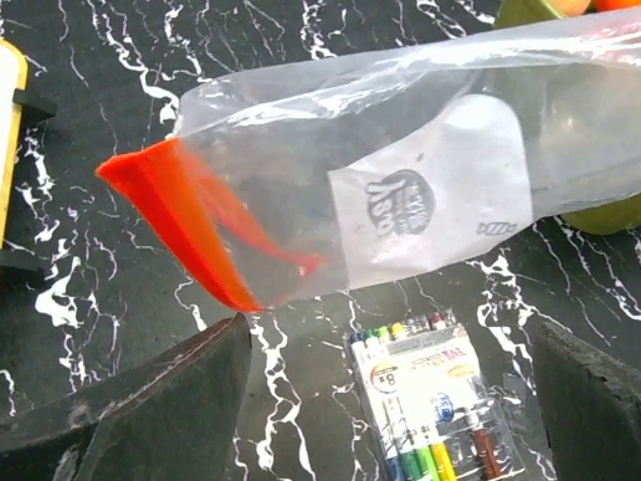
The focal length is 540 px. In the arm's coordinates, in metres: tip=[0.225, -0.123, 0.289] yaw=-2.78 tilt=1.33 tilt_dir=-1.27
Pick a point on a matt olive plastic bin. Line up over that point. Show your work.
Matt olive plastic bin: pixel (527, 8)
Where the gripper would land: (297, 449)
Offset right in the picture ≈ 0.142 m
Offset up in the picture ≈ 0.328 m
Picture right, in the arm's axes = (cos(yaw), sin(yaw)) = (cos(-2.78), sin(-2.78)) = (-0.935, -0.354)
Picture up, in the arm's axes = (-sin(yaw), cos(yaw)) = (0.354, -0.935)
Move = offset right · picture right + offset up · picture up = 0.142 · (-0.935, -0.354) + 0.328 · (0.354, -0.935) = (-0.017, -0.357) m
Target = tip + move = (0.225, -0.123) + (-0.017, -0.357) = (0.208, -0.480) m
Length of the move = √((-0.017)² + (-0.357)²) = 0.357 m
Lined up already (within 0.02 m)? 0.357 ≥ 0.02, so no
